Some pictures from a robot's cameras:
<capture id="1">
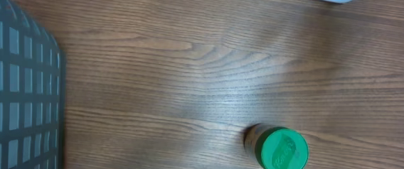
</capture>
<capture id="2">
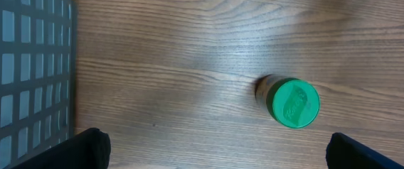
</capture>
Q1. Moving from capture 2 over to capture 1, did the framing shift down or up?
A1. up

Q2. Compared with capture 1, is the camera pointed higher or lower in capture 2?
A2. lower

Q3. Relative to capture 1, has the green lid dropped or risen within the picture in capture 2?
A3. risen

